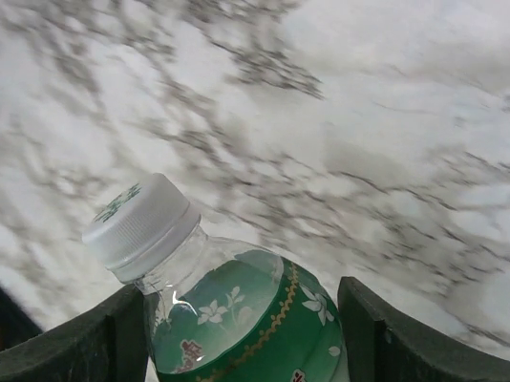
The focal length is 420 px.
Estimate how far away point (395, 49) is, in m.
0.226
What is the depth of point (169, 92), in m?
0.313
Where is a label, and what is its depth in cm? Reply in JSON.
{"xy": [256, 349], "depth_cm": 10.7}
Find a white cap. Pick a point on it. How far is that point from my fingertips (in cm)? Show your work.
Where the fingertips would meet: at (247, 283), depth ≈ 14.9 cm
White cap: at (140, 225), depth ≈ 10.6 cm
Ahead = object depth - fingertip depth = 10.6 - 14.9 = -4.3 cm
Right of the fingertips ≈ -2.5 cm
Down from the fingertips ≈ -2.0 cm
Distance = √(ahead² + right² + down²) = √((-4.3)² + (-2.5)² + (-2.0)²) = 5.4 cm
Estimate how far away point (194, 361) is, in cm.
11.1
